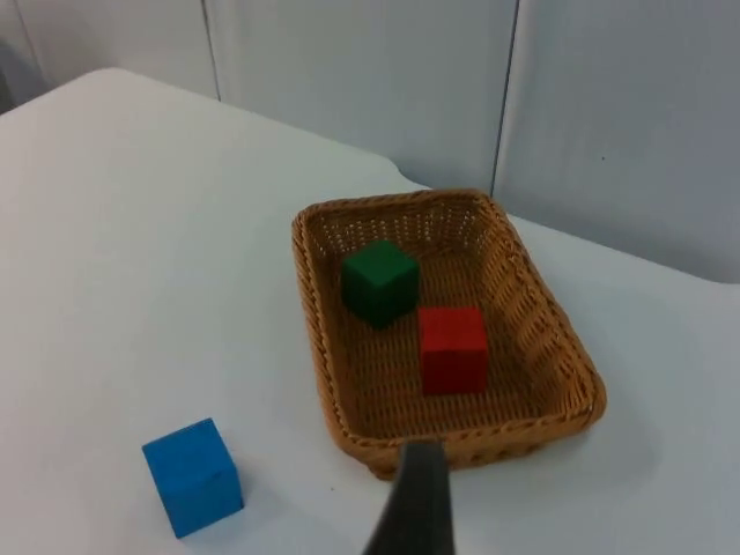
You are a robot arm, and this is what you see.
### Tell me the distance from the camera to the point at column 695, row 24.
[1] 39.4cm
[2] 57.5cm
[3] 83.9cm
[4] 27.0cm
2

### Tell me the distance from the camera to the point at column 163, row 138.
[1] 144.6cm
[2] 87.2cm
2

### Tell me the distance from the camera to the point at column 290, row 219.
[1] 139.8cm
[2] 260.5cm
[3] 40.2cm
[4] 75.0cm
4

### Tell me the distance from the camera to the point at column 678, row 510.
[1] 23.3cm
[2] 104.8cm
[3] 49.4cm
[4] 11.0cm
3

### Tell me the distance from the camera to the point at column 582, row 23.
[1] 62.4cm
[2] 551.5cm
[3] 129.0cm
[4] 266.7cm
1

